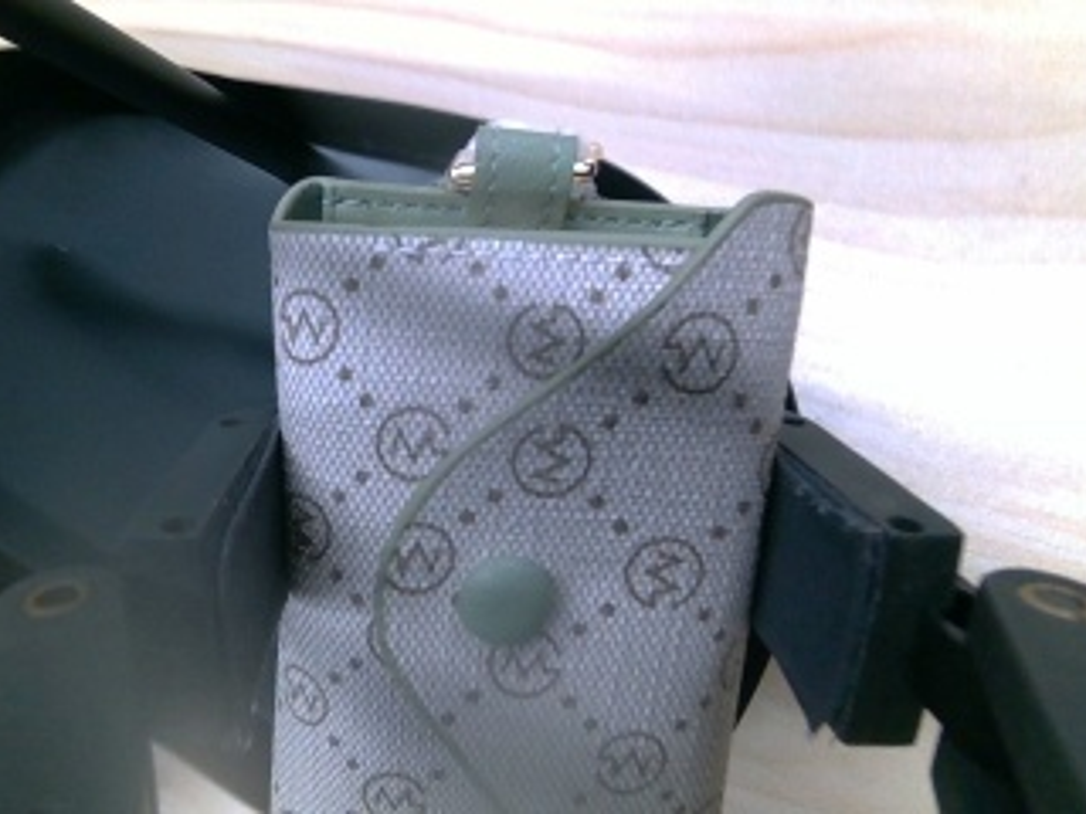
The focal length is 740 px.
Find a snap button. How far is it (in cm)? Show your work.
Position in the image: (503, 602)
Opposite edges: (456, 600), (554, 600)
Apparent span = 554 − 456 = 98 px
Physical span ≈ 1.1 cm
Distance from the camera = focal length × physical span / apparent span = 740 × 1.1 / 98 = 8.3 cm
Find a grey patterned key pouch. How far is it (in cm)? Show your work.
Position in the image: (534, 330)
Opposite edges: (286, 471), (765, 471)
Apparent span = 765 − 286 = 479 px
Physical span ≈ 5.3 cm
Distance from the camera = focal length × physical span / apparent span = 740 × 5.3 / 479 = 8.2 cm
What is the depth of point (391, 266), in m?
0.08
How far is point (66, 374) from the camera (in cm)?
22.8
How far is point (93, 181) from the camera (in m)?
0.23
